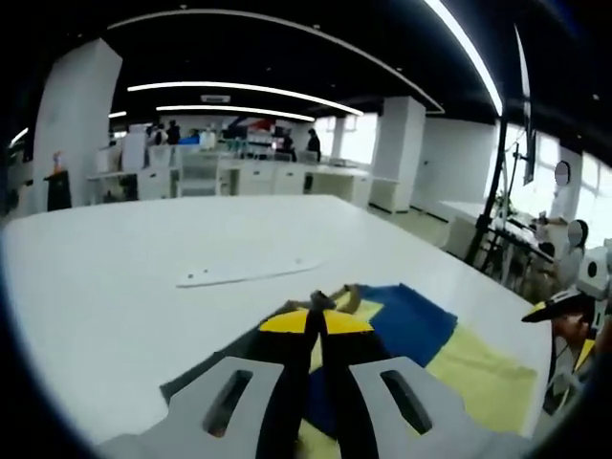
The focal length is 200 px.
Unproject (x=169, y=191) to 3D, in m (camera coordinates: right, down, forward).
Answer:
(-1.489, -0.343, 1.693)

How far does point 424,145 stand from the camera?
428.0cm

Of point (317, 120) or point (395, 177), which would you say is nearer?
point (395, 177)

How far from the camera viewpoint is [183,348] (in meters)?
0.182

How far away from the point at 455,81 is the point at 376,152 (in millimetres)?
2561

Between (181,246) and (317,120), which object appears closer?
(181,246)

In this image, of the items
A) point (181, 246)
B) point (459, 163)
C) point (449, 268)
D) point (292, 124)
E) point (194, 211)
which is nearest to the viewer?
point (181, 246)

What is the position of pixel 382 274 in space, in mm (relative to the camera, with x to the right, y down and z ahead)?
(152, 111, 427)

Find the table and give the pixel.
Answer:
[115,287]

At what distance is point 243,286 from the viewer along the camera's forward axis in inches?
13.01

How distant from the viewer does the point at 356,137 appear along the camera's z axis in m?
5.442

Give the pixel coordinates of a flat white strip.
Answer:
(244,273)

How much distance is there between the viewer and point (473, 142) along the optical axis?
319.9 centimetres

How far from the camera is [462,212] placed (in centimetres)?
162.7

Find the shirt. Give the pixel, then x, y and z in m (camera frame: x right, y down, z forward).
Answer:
(411, 319), at (0.163, 0.159, 0.286)

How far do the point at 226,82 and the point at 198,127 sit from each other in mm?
2392

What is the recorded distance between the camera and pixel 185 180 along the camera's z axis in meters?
1.780

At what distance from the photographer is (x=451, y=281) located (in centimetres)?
41.6

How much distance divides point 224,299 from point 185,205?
547 millimetres

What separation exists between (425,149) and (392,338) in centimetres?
524.2
